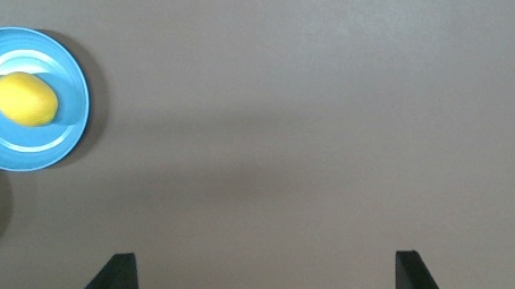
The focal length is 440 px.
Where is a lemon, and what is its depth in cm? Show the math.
Position in the image: (25, 99)
Edge pixels: (13, 121), (36, 77)
Apparent size = sqrt((36 - 13)**2 + (121 - 77)**2) = 50 px
Real size ~ 6.4 cm
Depth = focal length * real size / apparent size = 440 * 6.4 / 50 = 56.3 cm
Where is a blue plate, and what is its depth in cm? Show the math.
Position in the image: (10, 146)
Edge pixels: (16, 27), (16, 170)
Apparent size = 170 - 27 = 143 px
Real size ~ 19.9 cm
Depth = focal length * real size / apparent size = 440 * 19.9 / 143 = 61.2 cm
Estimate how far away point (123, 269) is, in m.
0.136
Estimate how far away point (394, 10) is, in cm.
60.2
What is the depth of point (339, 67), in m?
0.612
